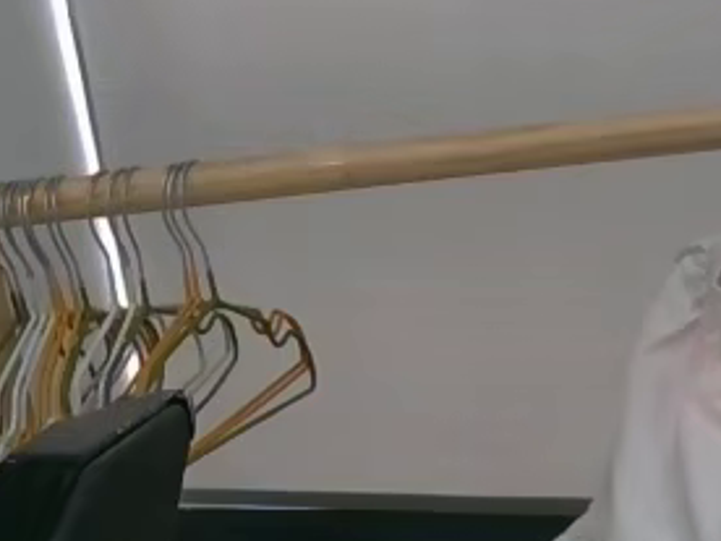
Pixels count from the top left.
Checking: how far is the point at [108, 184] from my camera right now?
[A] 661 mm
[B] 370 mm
[A]
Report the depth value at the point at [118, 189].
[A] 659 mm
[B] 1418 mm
[A]
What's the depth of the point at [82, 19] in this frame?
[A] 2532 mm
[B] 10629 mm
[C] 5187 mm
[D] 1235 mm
[D]
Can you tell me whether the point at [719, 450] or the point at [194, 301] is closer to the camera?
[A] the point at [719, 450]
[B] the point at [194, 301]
[A]
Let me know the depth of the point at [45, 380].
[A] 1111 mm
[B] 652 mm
[B]
